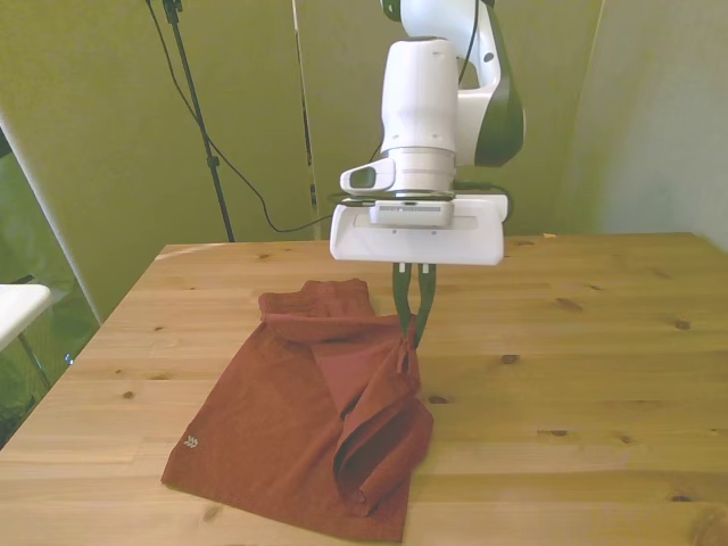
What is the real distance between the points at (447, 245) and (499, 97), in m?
0.200
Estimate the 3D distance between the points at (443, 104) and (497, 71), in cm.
15.8
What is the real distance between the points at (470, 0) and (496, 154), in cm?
24.4
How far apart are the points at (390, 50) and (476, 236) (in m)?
0.228
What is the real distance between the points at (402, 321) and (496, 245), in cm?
13.8
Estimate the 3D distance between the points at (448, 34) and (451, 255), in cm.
35.5
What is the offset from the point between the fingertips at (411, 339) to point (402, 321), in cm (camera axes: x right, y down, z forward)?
-1.2, -2.3, -1.0
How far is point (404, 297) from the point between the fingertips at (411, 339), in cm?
5.4
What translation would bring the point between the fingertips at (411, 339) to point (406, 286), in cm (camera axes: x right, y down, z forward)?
-0.7, -6.5, -1.4
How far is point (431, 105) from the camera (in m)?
0.472
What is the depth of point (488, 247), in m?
0.490
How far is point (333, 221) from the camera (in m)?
0.519
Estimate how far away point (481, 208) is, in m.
0.489
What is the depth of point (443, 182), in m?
0.485
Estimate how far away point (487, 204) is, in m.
0.488
